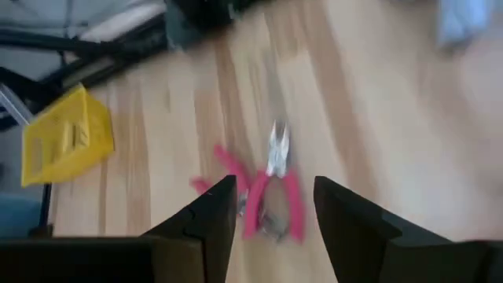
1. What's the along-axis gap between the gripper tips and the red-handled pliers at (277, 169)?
17.2 cm
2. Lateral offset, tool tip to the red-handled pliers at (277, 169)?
right 1.9 cm
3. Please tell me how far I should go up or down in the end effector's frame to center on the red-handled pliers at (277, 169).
down 7.9 cm
